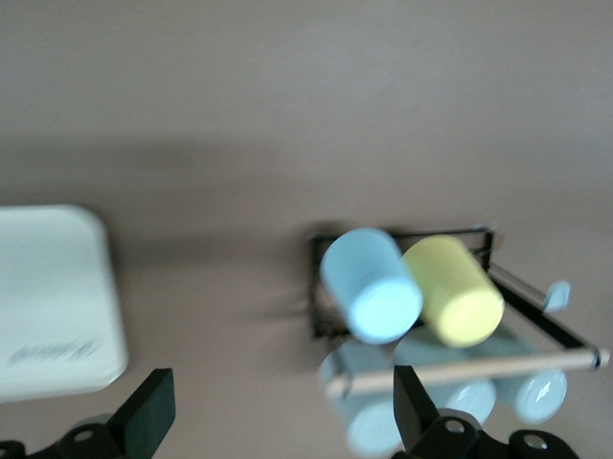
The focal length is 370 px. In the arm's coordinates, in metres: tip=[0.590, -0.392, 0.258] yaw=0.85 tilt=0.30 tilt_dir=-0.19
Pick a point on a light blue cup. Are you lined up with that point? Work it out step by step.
Light blue cup: pixel (375, 292)
Where the gripper would land: (261, 209)
Gap right in the image ~ 0.079 m
Gap up in the image ~ -0.026 m
Image right, in the arm's axes = (cos(yaw), sin(yaw)) = (cos(0.85), sin(0.85)) = (0.660, 0.751)
Image up, in the arm's axes = (-sin(yaw), cos(yaw)) = (-0.751, 0.660)
Move = gap right * image right + gap up * image up = 0.079 * (0.660, 0.751) + (-0.026) * (-0.751, 0.660) = (0.072, 0.042) m
Goal = tip + move = (0.590, -0.392) + (0.072, 0.042) = (0.662, -0.350) m
Length of the move = sqrt(0.072**2 + 0.042**2) = 0.083 m
Lined up (within 0.02 m)? 0.083 >= 0.02, so no
